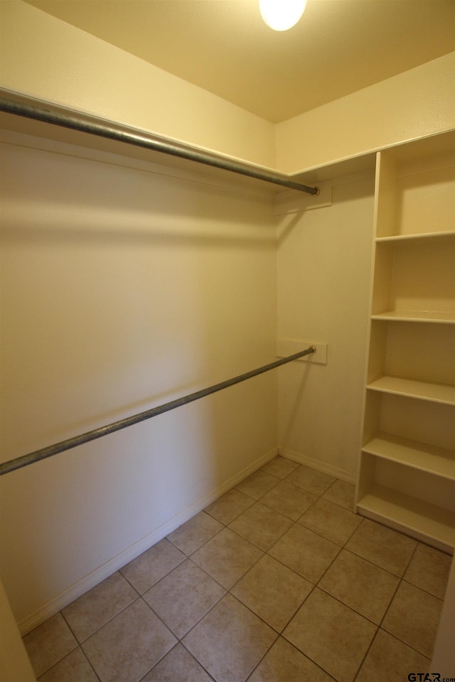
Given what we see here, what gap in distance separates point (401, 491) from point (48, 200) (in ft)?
8.84

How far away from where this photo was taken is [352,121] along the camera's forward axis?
186cm

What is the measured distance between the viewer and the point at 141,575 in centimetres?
166

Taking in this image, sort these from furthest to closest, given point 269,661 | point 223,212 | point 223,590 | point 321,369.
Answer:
point 321,369 → point 223,212 → point 223,590 → point 269,661

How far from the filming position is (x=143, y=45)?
140cm

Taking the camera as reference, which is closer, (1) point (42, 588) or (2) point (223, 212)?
(1) point (42, 588)

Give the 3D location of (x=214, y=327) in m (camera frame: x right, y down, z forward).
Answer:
(-0.09, -0.09, 2.02)

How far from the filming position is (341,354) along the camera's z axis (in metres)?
2.22

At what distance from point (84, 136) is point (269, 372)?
196 cm

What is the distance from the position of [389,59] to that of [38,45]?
1.65m

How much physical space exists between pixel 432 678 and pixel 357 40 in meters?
2.53

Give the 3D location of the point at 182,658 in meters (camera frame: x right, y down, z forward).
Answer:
(-0.19, 1.36, 1.28)

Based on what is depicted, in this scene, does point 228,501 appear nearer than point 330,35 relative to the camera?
No

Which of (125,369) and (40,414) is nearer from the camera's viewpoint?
(40,414)

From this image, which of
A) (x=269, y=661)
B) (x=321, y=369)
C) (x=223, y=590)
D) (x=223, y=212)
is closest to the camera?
(x=269, y=661)

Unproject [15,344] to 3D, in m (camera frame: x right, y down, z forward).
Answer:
(-0.90, 0.01, 1.27)

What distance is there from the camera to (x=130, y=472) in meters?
1.69

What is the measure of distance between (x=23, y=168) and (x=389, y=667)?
251 centimetres

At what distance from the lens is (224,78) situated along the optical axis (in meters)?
1.66

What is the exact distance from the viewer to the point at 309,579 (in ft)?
5.22

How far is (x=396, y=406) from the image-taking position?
6.61 ft

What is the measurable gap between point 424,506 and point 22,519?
230cm

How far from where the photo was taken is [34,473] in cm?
136
